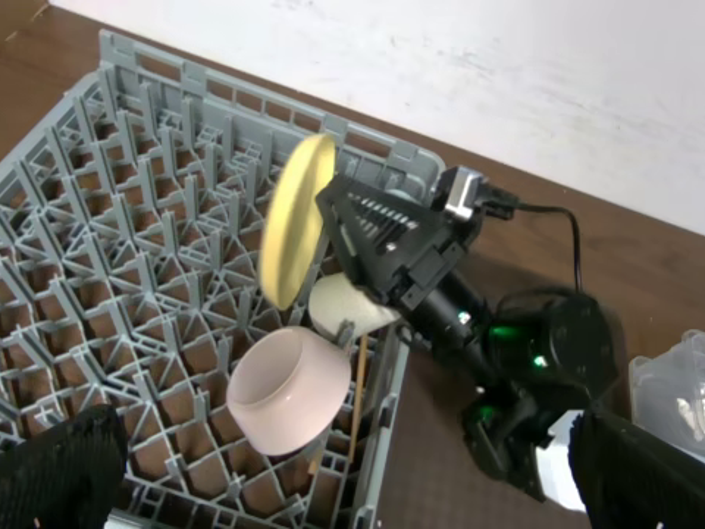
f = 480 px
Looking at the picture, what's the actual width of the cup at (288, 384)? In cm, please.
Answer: 10.7 cm
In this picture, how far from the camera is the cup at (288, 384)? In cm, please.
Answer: 39.5 cm
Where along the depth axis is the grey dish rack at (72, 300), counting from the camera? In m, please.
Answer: 0.497 m
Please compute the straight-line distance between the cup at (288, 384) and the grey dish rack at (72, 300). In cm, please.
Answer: 26.6 cm
